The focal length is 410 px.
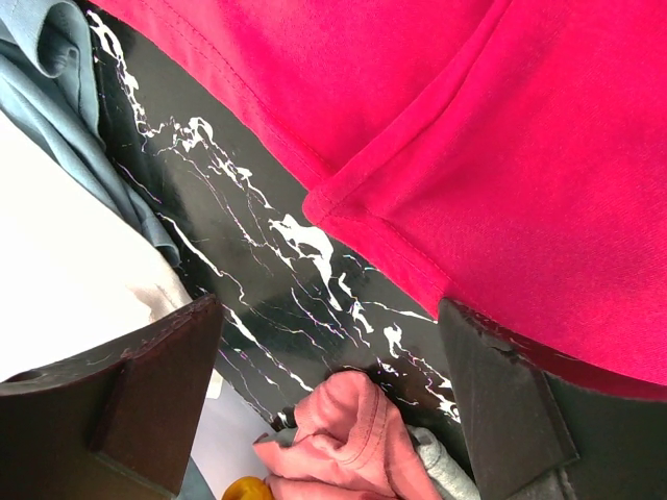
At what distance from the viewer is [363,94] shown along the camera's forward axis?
0.440ft

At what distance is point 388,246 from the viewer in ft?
0.479

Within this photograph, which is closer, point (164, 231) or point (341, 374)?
point (341, 374)

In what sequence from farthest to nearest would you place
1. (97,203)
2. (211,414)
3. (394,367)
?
(211,414) → (97,203) → (394,367)

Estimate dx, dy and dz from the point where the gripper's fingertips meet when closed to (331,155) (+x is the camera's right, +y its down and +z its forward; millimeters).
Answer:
(1, -56, 4)

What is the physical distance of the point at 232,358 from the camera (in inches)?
13.42

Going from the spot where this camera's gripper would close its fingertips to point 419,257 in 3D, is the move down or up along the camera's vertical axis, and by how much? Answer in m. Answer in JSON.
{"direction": "up", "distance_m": 0.018}

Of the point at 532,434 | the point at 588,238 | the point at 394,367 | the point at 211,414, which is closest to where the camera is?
the point at 532,434

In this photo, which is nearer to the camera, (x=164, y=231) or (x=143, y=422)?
(x=143, y=422)

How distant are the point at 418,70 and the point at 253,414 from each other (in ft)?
1.146

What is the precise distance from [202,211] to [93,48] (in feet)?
0.346

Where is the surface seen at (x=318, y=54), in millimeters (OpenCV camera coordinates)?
(-6, -67, 136)

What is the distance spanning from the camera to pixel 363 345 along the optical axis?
21.7 centimetres

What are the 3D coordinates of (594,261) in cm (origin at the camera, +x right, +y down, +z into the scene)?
(7.3, 0.2, 11.3)

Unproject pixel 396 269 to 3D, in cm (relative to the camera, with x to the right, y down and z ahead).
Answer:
(2.3, 0.6, 15.2)

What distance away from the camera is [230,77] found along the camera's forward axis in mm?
162

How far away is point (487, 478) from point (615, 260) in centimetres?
6.7

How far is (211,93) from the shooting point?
0.184m

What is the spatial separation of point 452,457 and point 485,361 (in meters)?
0.147

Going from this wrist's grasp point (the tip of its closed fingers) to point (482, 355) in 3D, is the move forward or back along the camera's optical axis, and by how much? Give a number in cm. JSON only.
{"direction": "back", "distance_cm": 4.2}

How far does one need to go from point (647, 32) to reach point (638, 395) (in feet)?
0.235

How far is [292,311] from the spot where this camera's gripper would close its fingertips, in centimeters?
9.7

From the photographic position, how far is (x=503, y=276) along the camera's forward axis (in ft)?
0.427

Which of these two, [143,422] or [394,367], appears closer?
[143,422]

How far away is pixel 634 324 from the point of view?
11.8 cm

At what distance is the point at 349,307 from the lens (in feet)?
0.677
